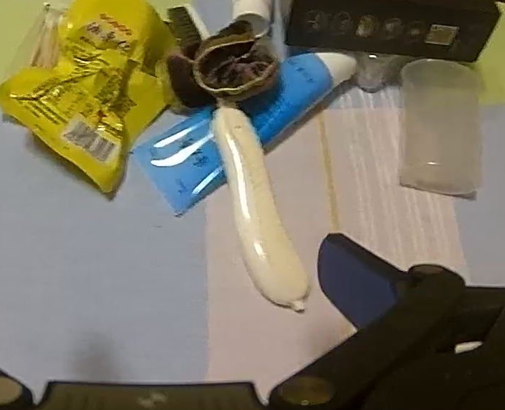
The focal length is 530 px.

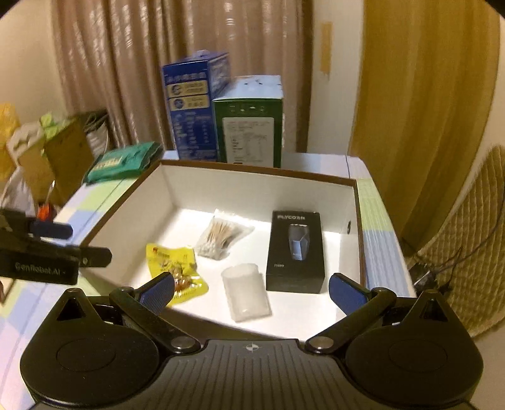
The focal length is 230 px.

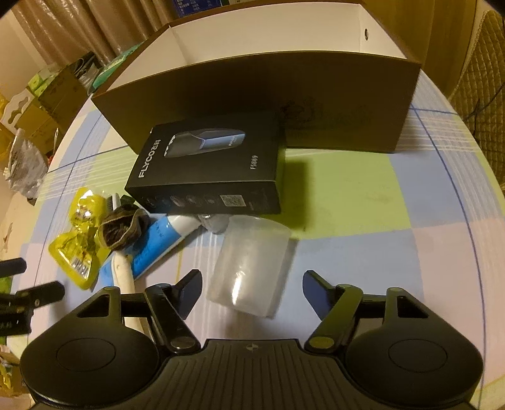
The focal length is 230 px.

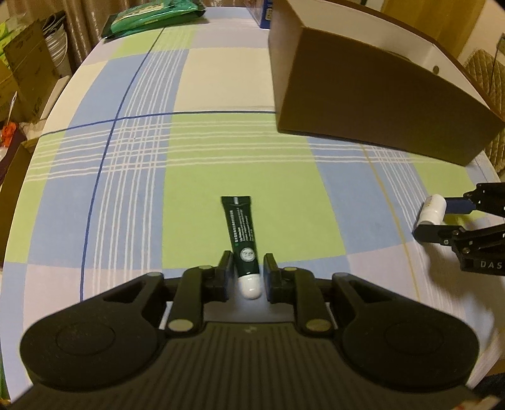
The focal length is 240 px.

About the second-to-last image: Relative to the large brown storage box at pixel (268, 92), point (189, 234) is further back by 4.6 centimetres.
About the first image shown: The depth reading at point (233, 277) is 27.2 centimetres.
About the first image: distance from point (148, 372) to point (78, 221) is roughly 8.9 centimetres
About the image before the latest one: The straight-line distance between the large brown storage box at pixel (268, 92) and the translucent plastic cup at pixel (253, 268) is 15.4 centimetres.
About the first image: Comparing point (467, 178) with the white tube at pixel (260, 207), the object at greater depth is point (467, 178).
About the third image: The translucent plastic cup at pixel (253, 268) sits 19.3 centimetres from the camera.
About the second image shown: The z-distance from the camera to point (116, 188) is 55.1 centimetres.
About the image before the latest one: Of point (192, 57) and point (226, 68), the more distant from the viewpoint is point (192, 57).
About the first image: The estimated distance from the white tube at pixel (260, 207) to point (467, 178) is 13.9 centimetres.
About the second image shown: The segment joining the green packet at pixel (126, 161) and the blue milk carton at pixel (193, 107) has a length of 27.5 centimetres.
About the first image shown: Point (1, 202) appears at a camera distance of 27.1 centimetres.
